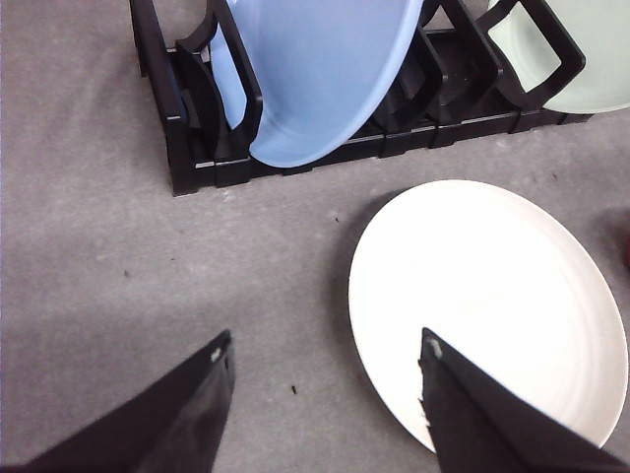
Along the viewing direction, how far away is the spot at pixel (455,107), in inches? ~14.9 inches
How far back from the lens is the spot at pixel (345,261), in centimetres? ~32.2 centimetres
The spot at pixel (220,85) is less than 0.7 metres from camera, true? yes
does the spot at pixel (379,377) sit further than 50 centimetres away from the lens no
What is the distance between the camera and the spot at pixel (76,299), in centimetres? ~26.7 centimetres
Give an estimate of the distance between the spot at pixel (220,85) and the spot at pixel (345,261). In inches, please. ~6.4 inches
